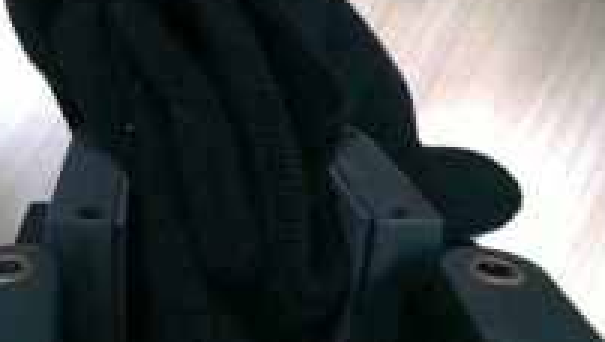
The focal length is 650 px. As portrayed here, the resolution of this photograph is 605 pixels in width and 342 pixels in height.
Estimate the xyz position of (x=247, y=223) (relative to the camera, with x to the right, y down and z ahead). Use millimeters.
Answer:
(-6, 6, 70)

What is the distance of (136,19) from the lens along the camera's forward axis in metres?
0.073

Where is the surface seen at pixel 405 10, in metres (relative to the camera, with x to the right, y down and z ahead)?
(0.032, -0.052, 0.223)

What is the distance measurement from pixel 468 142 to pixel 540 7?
6.0 centimetres

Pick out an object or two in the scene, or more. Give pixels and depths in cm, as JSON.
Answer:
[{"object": "rolled black sock", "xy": [196, 67], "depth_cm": 7.3}]

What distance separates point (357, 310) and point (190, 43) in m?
0.036

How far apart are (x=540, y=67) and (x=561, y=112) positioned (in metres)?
0.016

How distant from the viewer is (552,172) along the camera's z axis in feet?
0.703

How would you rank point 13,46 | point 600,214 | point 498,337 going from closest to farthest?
1. point 498,337
2. point 13,46
3. point 600,214

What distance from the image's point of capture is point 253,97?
0.239ft

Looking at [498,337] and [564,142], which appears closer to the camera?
[498,337]

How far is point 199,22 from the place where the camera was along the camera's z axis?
7.4cm

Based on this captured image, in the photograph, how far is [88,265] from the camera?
0.212 feet

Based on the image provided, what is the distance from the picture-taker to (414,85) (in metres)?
0.213

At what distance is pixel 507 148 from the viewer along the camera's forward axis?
0.701 feet

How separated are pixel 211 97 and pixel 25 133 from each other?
0.405 ft

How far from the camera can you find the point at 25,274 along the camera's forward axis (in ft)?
0.196

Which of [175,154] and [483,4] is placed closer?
[175,154]
